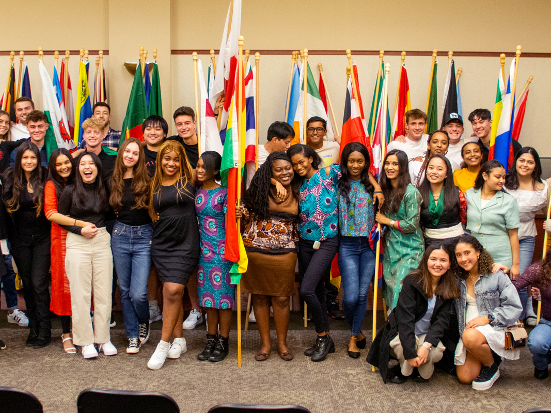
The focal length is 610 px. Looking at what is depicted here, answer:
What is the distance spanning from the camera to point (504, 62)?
5129 millimetres

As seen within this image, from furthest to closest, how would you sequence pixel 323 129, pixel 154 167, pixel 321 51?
pixel 321 51, pixel 323 129, pixel 154 167

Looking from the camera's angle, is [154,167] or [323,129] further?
[323,129]

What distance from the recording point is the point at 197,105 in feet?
13.6

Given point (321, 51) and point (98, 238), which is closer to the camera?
point (98, 238)

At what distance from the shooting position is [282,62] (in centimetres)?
604

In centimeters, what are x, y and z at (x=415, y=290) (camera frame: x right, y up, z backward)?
(79, -47, -344)

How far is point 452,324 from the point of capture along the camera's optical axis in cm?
350

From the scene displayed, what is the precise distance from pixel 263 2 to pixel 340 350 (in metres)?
3.58

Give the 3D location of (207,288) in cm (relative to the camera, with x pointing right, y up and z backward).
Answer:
(-42, -51, -381)

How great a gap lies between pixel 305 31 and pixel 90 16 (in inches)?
83.5

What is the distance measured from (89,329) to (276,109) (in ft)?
10.2

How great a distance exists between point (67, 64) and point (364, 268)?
12.0ft

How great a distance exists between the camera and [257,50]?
6.01 m

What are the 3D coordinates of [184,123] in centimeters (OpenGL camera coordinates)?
(-66, 59, -437)

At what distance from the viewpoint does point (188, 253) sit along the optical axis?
3.78 meters

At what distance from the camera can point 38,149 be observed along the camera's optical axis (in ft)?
13.0

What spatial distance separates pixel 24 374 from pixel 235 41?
2.45m

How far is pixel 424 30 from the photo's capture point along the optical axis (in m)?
6.06

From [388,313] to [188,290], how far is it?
1417mm

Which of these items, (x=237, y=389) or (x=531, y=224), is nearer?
(x=237, y=389)

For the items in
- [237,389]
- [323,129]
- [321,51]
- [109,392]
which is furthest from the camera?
[321,51]

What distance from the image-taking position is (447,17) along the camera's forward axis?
606cm
